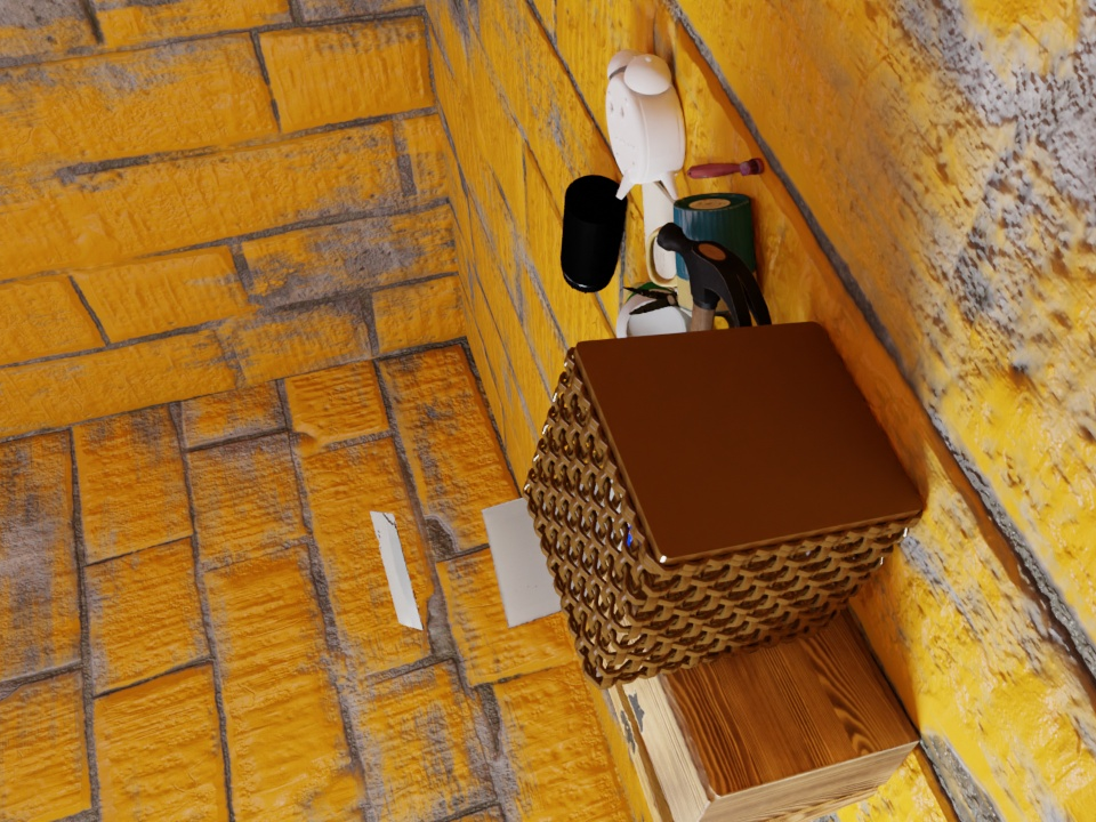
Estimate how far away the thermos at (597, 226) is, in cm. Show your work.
Opposite edges: (599, 175), (587, 293)
Real size parallel to the image plane ≈ 17.4 cm
Size in pixels = √((599 − 587)² + (293 − 175)²) = 119 px
Focal length ≈ 1050 px
Depth = focal length × real size / size in pixels = 1050 × 17.4 / 119 = 153.5 cm
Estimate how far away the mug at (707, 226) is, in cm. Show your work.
Opposite edges: (689, 196), (689, 278)
Real size parallel to the image plane ≈ 8.4 cm
Size in pixels = 278 − 196 = 82 px
Depth = focal length × real size / size in pixels = 1050 × 8.4 / 82 = 107.6 cm
